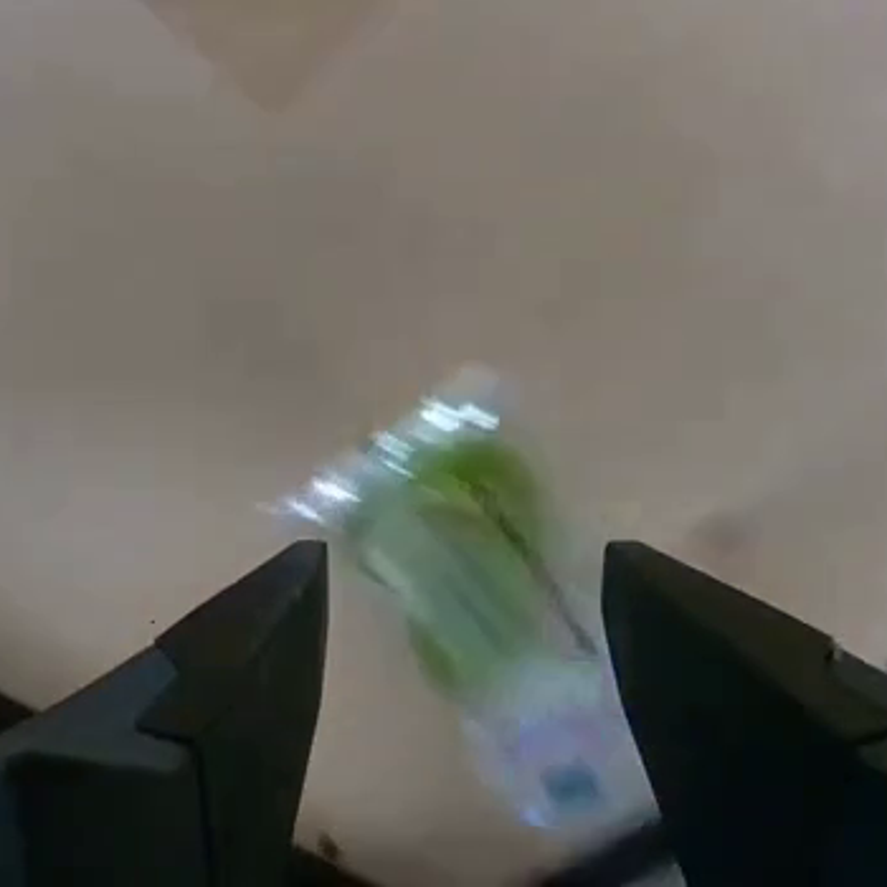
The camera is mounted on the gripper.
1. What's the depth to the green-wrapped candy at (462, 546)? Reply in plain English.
Somewhere near 13.4 centimeters.
